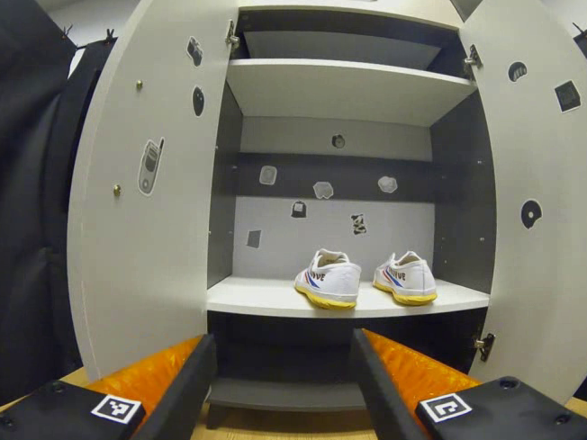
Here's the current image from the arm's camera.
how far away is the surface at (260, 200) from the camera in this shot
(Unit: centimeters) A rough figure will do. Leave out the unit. 67
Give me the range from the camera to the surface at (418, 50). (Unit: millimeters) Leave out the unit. 529
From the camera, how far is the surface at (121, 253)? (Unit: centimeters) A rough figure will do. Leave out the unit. 21
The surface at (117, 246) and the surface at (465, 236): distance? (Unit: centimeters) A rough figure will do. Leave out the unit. 59
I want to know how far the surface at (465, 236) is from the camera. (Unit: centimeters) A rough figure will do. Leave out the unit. 52
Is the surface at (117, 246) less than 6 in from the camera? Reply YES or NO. NO
